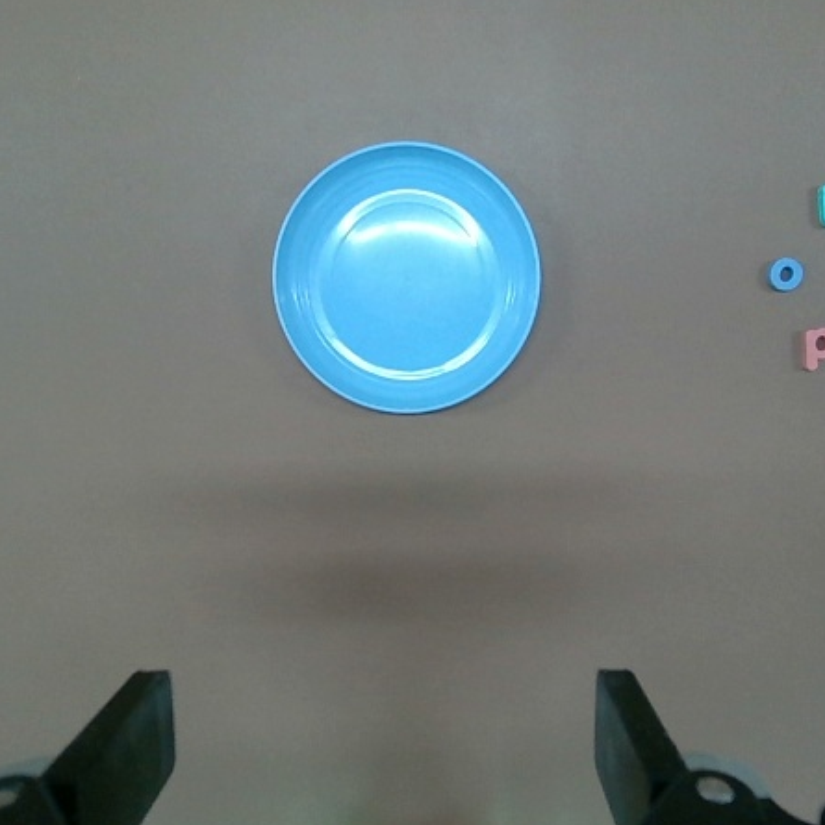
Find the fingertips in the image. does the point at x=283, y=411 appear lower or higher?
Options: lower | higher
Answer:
higher
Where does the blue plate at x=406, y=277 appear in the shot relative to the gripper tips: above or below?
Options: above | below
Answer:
above
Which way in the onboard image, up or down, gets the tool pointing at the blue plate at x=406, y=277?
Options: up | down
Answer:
up
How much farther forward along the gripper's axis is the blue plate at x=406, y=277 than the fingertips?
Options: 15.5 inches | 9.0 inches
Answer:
15.5 inches
